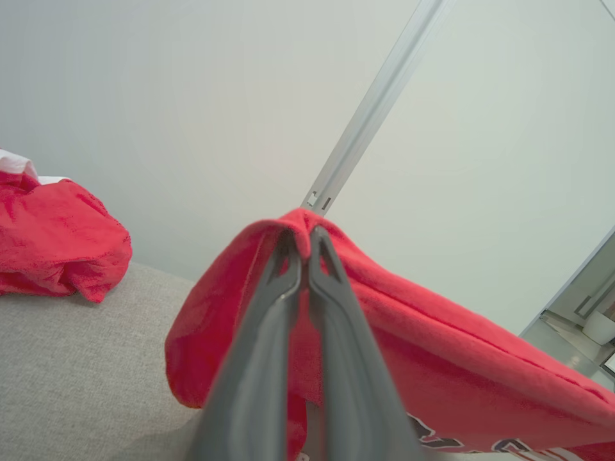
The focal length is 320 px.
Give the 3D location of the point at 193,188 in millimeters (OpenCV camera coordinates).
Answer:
(-213, -79, 574)

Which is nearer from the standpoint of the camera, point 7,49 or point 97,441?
point 97,441

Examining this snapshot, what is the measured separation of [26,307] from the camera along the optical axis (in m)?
0.26

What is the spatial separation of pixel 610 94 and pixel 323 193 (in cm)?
67.8

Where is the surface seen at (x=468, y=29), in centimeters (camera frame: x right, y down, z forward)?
(29.0, -36.2, 55.2)

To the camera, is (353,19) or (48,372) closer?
(48,372)

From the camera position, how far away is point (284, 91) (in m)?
0.53

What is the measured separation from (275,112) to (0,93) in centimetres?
44.1

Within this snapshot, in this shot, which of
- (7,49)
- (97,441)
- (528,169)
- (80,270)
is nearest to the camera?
(97,441)

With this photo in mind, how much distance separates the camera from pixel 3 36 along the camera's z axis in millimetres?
422

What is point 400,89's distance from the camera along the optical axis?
0.56 metres

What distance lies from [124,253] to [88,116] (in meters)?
0.32

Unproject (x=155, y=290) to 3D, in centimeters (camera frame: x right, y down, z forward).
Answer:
(-18.1, 7.2, 36.6)

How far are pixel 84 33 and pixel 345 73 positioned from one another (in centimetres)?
42.1

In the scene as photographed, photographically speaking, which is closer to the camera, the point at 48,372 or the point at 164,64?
the point at 48,372

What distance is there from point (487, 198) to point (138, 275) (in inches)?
28.92

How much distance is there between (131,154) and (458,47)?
2.030ft

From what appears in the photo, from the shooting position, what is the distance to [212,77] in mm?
501

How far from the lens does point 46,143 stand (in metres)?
0.49

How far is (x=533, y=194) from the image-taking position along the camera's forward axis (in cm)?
76.0

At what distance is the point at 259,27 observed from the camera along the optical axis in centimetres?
47.9

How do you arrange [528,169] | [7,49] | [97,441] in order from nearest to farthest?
1. [97,441]
2. [7,49]
3. [528,169]

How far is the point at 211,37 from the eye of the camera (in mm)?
472
